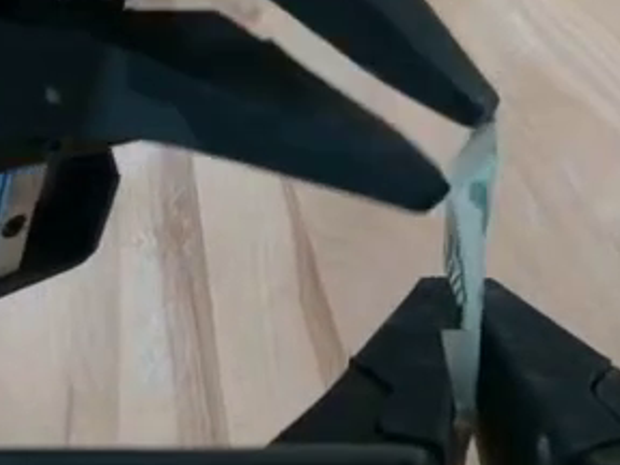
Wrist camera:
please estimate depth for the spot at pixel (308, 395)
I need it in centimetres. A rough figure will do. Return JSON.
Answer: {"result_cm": 23}
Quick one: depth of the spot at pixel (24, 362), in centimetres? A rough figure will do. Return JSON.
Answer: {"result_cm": 33}
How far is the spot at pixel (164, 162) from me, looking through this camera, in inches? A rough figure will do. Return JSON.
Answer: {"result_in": 14}
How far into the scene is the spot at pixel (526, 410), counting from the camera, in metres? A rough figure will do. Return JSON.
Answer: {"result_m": 0.07}
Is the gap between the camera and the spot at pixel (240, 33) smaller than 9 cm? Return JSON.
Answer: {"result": false}
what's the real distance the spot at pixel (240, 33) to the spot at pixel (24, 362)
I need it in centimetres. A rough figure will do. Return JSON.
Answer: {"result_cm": 24}
